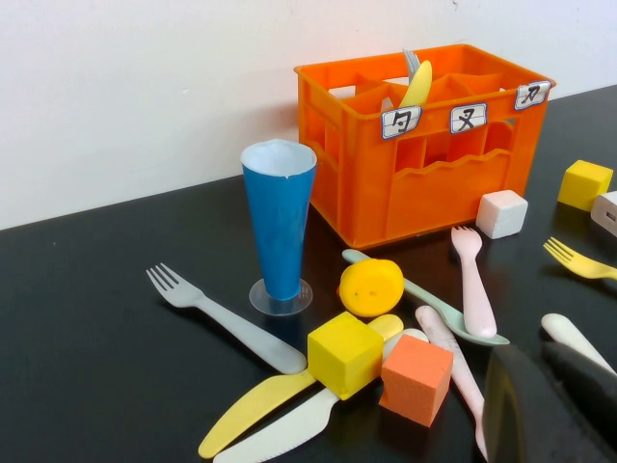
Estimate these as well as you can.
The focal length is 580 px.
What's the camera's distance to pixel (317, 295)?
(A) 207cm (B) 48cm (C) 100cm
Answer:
(B) 48cm
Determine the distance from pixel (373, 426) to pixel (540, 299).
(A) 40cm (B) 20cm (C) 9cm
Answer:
(B) 20cm
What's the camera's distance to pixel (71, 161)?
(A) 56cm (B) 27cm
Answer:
(A) 56cm
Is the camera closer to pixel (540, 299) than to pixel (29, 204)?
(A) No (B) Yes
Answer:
(B) Yes
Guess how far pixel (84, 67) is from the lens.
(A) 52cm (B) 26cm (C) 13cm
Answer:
(A) 52cm
